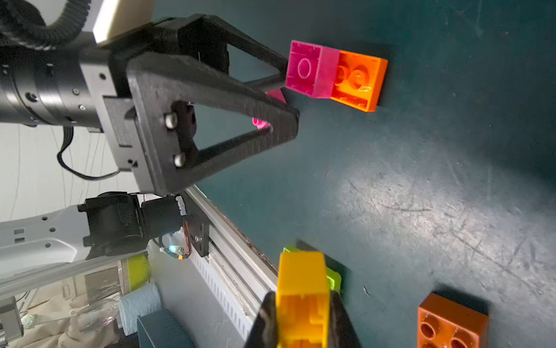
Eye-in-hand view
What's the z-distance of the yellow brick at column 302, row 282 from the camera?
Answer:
8.0 centimeters
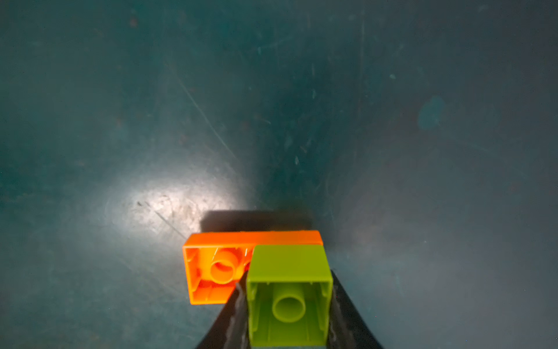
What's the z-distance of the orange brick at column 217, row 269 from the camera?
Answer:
9.9 centimeters
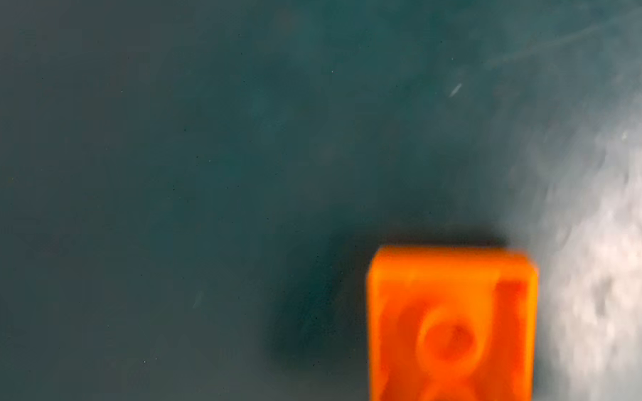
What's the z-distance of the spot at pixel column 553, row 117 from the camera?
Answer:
9.0 centimeters
